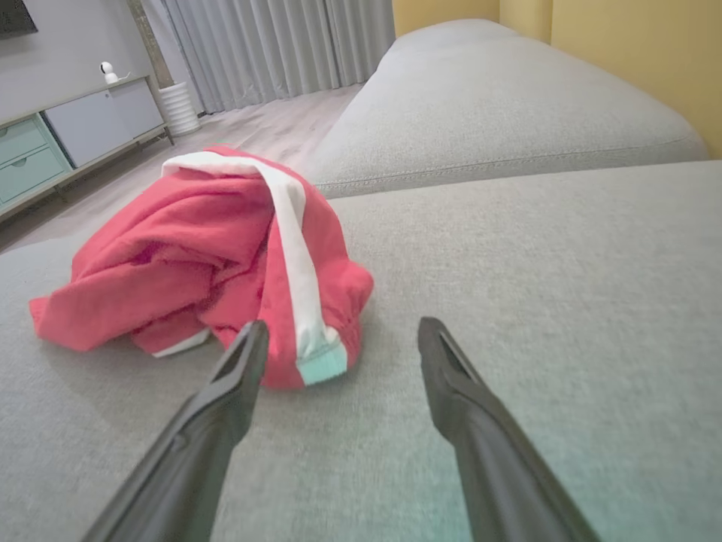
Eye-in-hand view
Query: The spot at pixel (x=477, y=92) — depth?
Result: 65.8cm
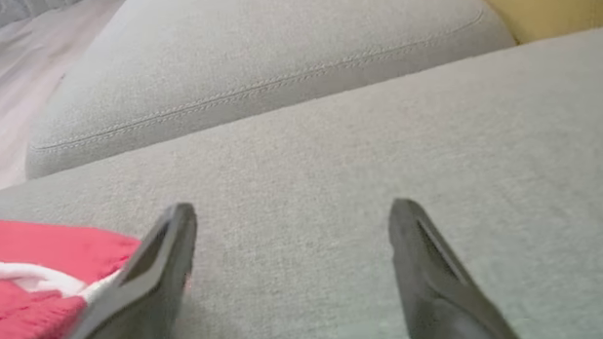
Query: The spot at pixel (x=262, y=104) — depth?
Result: 48.0cm
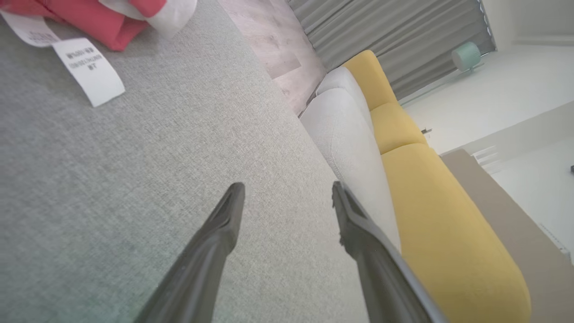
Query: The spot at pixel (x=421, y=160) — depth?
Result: 132.3cm
